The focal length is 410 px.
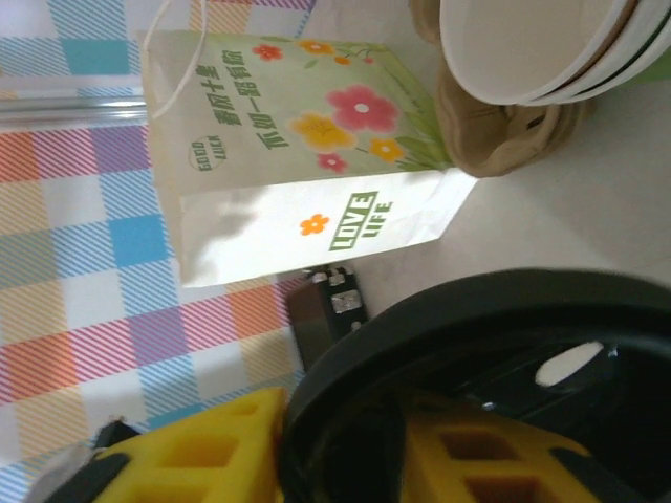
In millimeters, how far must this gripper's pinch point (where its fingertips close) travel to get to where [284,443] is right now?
21

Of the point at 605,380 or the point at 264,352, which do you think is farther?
the point at 264,352

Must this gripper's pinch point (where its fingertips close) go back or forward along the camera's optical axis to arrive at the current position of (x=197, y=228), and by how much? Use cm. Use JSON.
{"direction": "forward", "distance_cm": 18.8}

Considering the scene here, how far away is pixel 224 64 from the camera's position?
0.35 m

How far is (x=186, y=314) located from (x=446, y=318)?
0.74 m

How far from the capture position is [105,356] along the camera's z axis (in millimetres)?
674

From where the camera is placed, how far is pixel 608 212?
0.927 feet

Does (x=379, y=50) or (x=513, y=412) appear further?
(x=379, y=50)

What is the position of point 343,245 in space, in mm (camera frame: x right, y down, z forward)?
(12, -7, 378)

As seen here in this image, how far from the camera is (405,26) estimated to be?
0.43 meters

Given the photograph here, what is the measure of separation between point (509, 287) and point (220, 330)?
744 millimetres

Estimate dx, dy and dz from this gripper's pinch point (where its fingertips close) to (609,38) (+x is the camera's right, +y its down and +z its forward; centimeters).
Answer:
(9.3, -10.8, 4.5)

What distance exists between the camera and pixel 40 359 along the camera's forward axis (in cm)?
63.8

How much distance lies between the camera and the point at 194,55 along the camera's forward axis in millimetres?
334

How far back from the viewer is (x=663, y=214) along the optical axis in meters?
0.25

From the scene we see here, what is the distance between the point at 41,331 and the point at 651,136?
2.594 ft

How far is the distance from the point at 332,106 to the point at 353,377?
12.68 inches

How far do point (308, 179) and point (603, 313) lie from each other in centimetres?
24.7

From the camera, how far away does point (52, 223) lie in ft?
2.25

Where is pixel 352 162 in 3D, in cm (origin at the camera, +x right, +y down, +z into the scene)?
(1.7, -6.9, 31.5)

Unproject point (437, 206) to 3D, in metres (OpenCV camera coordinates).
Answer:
(0.101, -0.044, 0.390)

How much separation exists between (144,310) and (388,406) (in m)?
0.71

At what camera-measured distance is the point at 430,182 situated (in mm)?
350

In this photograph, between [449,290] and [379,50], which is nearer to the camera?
[449,290]

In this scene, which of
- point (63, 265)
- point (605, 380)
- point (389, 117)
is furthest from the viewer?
point (63, 265)

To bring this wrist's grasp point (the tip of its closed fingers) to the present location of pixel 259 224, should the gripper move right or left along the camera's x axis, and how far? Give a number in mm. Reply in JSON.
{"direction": "left", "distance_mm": 55}

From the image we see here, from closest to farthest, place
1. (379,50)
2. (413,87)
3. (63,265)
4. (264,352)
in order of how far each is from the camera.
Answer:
(413,87) < (379,50) < (63,265) < (264,352)
